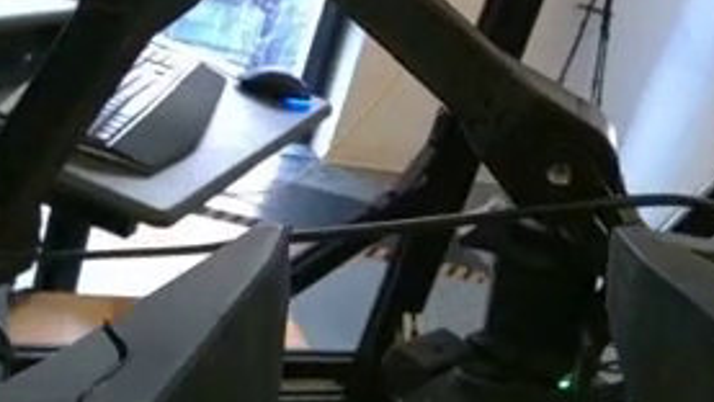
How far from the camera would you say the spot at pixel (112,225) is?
about 85.8 cm
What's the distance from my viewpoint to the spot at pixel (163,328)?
about 7.6 cm
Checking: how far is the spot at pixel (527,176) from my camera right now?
about 42.3 cm
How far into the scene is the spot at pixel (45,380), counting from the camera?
about 6.7 cm
